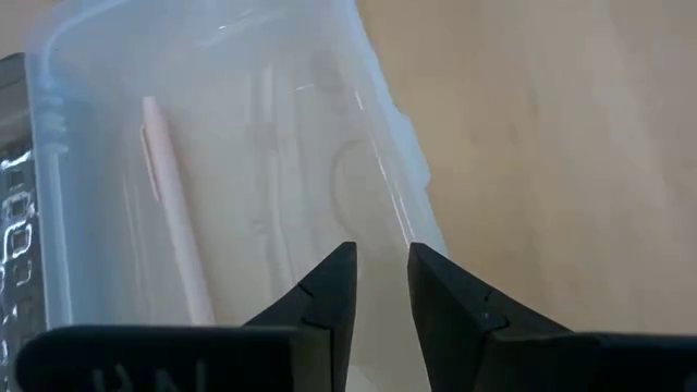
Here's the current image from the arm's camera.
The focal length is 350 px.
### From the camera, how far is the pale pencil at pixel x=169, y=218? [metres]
0.157

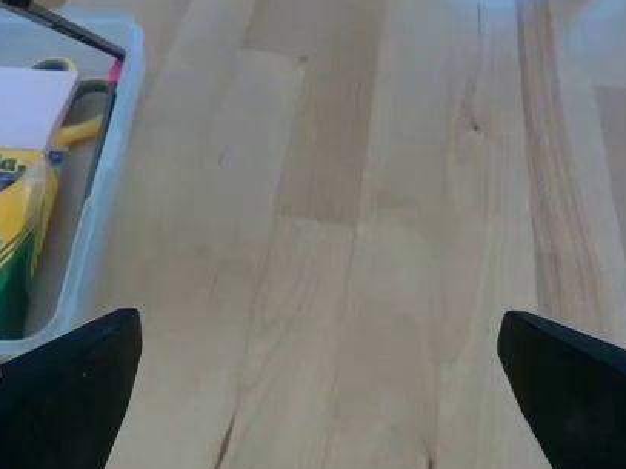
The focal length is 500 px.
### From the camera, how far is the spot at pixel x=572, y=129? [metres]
0.328

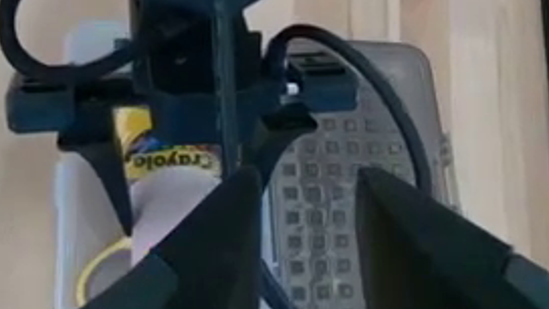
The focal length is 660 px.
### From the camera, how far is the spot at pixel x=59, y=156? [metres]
0.427

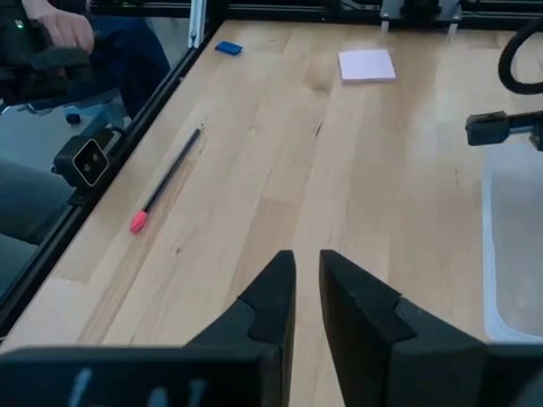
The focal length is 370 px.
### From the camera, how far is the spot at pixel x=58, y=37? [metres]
0.403

